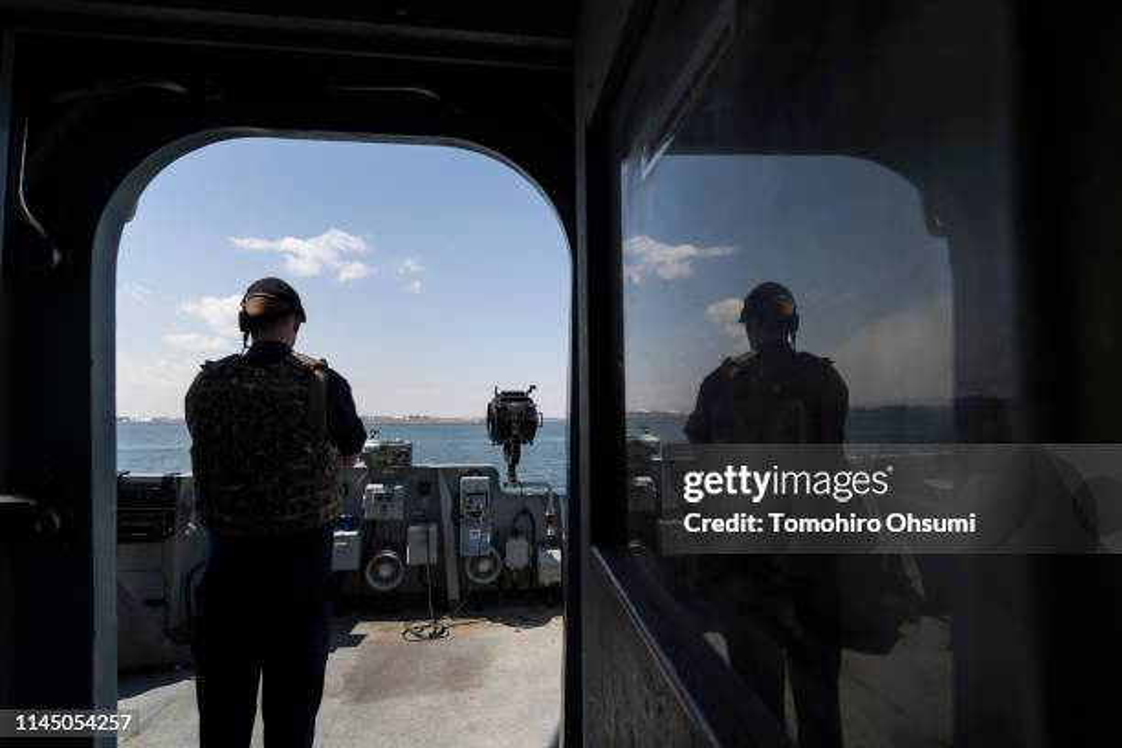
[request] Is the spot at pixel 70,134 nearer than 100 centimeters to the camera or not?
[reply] nope
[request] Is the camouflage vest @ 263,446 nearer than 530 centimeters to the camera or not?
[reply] yep
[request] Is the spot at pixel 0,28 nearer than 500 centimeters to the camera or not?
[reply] yep
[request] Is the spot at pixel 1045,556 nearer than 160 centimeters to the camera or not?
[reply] yep
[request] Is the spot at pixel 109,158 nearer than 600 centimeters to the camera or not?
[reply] yep
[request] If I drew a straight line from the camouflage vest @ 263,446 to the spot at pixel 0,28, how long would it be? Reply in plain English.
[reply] The straight-line distance between the camouflage vest @ 263,446 and the spot at pixel 0,28 is 68.6 inches.
